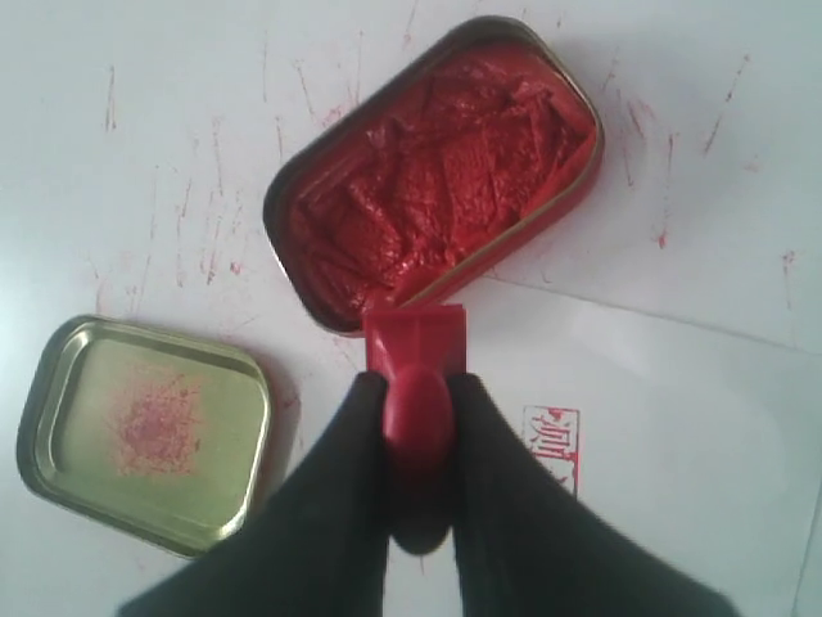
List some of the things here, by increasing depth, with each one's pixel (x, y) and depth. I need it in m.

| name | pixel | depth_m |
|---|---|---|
| white paper sheet | [700, 446] | 0.206 |
| red ink pad tin | [486, 140] | 0.249 |
| red ink pad tin | [157, 436] | 0.280 |

